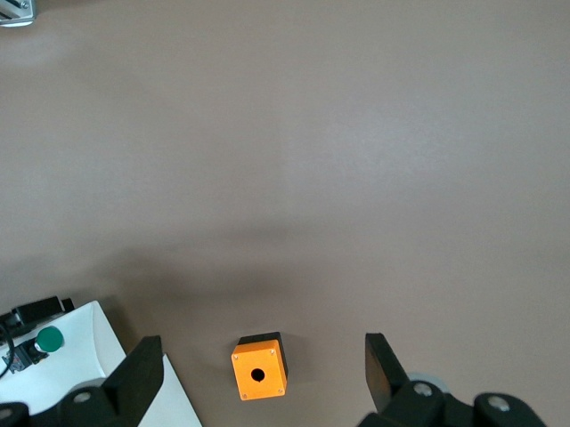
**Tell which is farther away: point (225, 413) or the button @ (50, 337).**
point (225, 413)

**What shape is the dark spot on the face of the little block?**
The dark spot is round.

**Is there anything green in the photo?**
Yes, there is a small green piece near the white object on the left.

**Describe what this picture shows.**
A small orange and black block sits on a plain greyish-beige surface between two black gripper fingers, with a white object with a green knob-like part at the lower left.

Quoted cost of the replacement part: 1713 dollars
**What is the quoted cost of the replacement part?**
1713 dollars

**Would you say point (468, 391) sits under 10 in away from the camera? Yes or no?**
no

